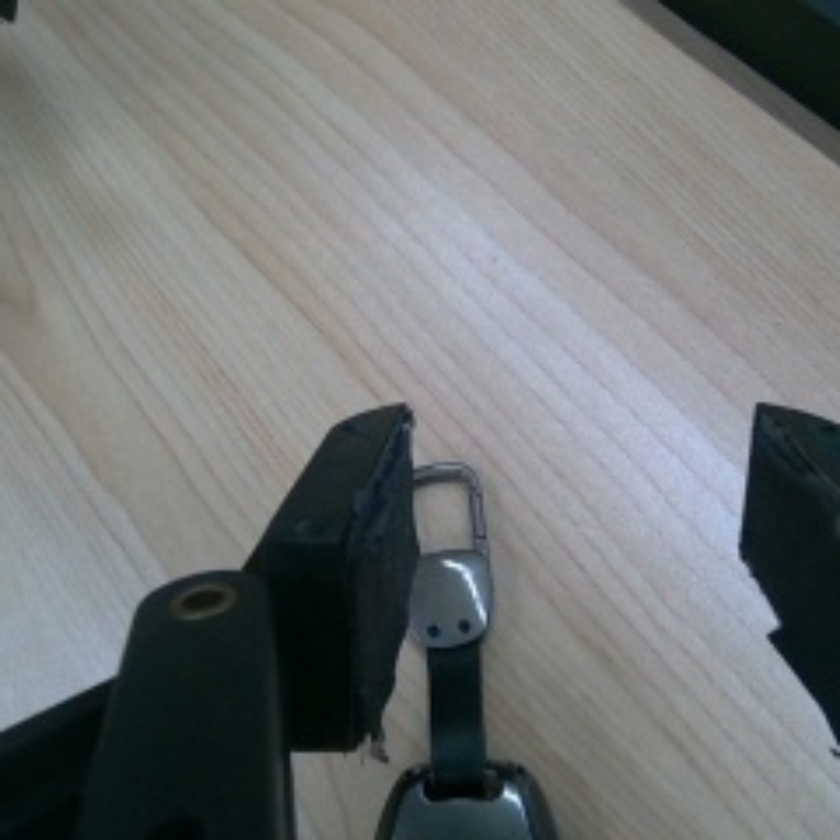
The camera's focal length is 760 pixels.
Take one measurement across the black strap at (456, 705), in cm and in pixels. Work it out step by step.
Actual size ≈ 2.8 cm
Edge pixels: (456, 649), (456, 796)
Apparent size = 796 − 649 = 147 px
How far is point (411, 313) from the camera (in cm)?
20.1
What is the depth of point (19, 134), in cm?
23.2
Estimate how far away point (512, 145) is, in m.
0.216
